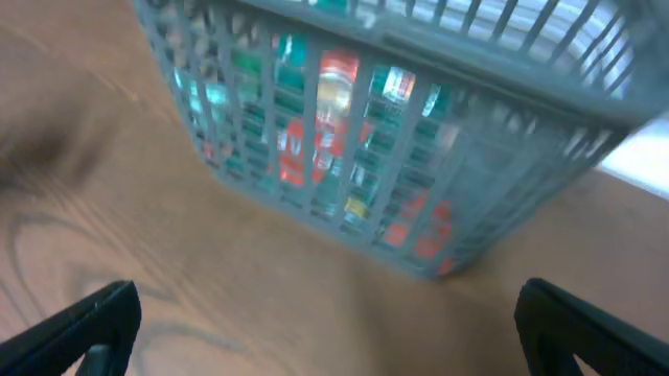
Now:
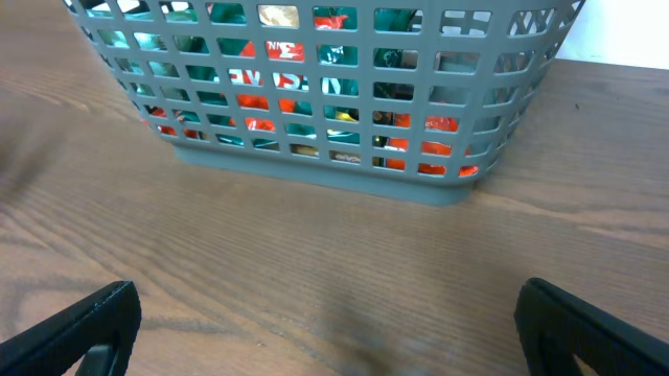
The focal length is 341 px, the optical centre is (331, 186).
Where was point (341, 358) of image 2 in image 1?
out of view
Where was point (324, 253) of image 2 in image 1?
[321, 299]
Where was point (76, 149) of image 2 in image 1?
[127, 146]
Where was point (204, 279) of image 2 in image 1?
[225, 300]
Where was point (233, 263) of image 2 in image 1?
[249, 292]
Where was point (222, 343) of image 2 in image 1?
[233, 358]
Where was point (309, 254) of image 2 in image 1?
[309, 297]
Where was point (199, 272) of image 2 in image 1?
[221, 293]
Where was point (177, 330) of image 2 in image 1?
[200, 340]
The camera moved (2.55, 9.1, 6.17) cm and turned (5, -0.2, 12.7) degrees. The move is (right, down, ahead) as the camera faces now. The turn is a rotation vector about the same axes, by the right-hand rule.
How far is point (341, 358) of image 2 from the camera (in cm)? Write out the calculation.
Match in image 1: out of view, so can't triangulate
Estimated depth ~ 21.7 cm
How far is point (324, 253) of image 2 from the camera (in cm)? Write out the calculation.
Match in image 1: (321, 299)
Lens distortion: small
Without the rotation = (321, 299) rotated by (-5, 0.2, -12.7) degrees = (351, 332)
Shift in y = 332 - 253 = 79 px
Pixels from centre = 332 - 186 = 146 px
Depth = (focal length * move down - pixels from centre * move ahead) / shift = (341 * 9.1 - 146 * 6.17) / 79 = (3103.1 - 900.82) / 79 = 2202.28 / 79 = 27.9 cm
